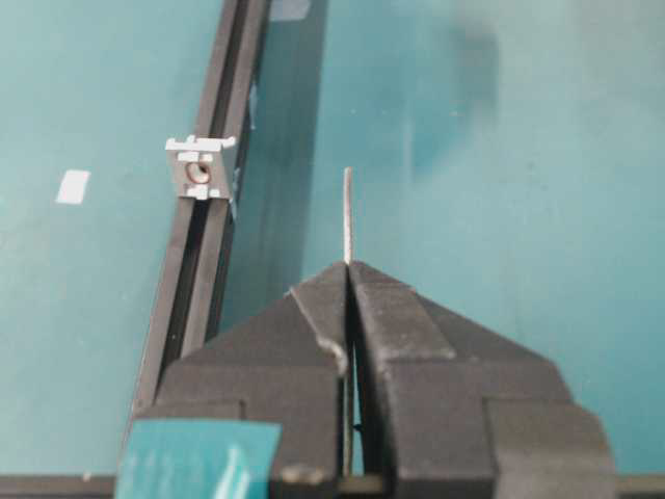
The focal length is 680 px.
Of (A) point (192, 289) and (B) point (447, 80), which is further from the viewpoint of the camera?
(B) point (447, 80)

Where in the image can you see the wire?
(348, 213)

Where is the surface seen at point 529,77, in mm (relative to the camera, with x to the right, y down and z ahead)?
(103, -93, 346)

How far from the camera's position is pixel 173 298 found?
230 mm

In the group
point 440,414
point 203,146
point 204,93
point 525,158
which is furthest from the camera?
point 525,158

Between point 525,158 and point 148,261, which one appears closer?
point 148,261

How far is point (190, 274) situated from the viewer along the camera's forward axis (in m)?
0.24

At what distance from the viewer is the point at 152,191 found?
11.88 inches

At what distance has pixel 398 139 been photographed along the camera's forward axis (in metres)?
0.32

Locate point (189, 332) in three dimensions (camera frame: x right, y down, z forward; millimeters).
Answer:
(-46, 24, 224)

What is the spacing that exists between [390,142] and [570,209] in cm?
8.8

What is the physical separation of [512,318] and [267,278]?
0.10 meters

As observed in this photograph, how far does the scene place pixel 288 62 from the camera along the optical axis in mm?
349

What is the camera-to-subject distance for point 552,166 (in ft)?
1.03

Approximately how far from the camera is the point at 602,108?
33.5 centimetres

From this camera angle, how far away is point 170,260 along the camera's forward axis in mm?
239

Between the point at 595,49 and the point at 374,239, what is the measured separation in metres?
0.17

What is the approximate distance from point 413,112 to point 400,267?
9.0cm
